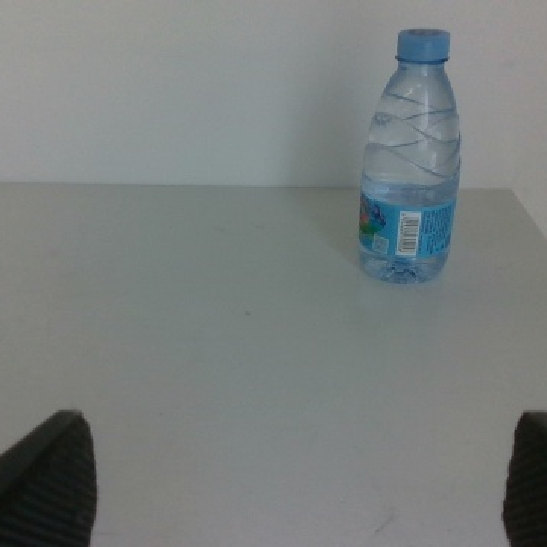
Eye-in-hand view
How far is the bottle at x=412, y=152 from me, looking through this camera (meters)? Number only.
0.440
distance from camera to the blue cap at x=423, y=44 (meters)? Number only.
0.416
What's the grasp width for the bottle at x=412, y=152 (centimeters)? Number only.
6.2
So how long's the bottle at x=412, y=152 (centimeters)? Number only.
16.6
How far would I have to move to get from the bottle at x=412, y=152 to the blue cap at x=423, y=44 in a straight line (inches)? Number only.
2.6
